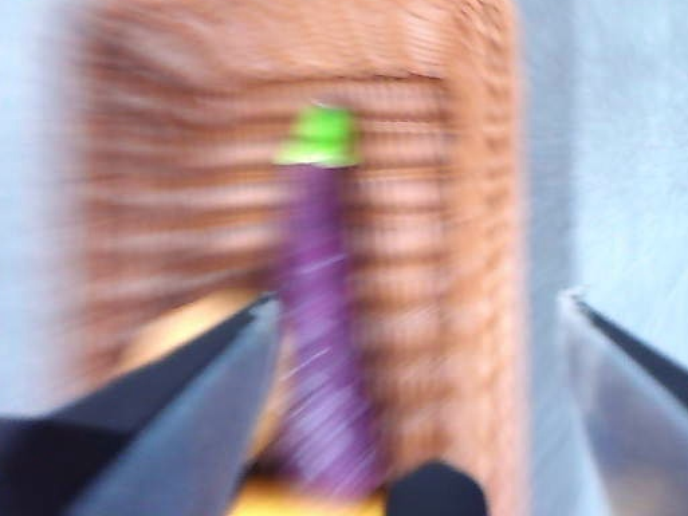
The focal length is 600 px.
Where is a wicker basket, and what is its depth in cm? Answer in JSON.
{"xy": [205, 59], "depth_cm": 28.8}
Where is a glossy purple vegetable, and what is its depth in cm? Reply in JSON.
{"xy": [327, 449], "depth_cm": 6.1}
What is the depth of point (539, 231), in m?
0.28
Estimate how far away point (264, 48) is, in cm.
28.1
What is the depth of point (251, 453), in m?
0.06
